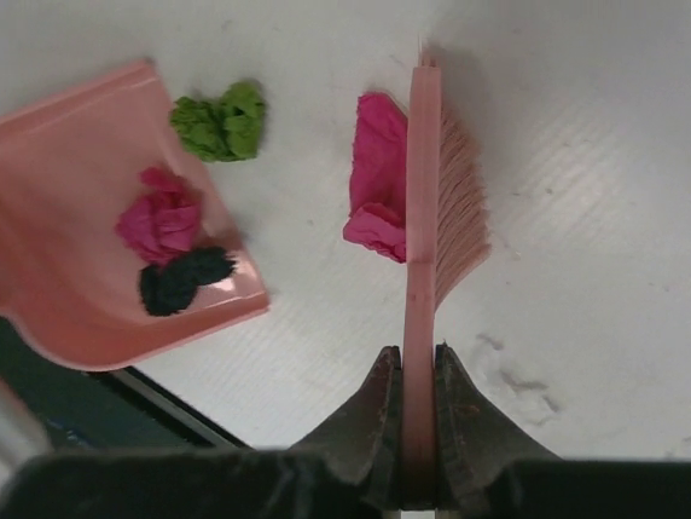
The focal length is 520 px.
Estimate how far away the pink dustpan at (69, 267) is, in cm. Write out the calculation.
True size ~ 14.7 cm
Edges: (9, 115), (110, 368)
Apparent size = sqrt((110 - 9)**2 + (368 - 115)**2) = 272 px
Depth = focal length * true size / apparent size = 520 * 14.7 / 272 = 28.1 cm
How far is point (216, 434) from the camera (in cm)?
38.0
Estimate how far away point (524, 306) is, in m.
0.29
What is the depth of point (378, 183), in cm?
26.3
